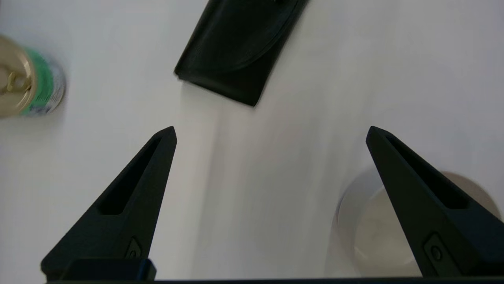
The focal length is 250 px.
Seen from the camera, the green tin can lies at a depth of 204 millimeters.
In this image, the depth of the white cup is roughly 237 millimeters.
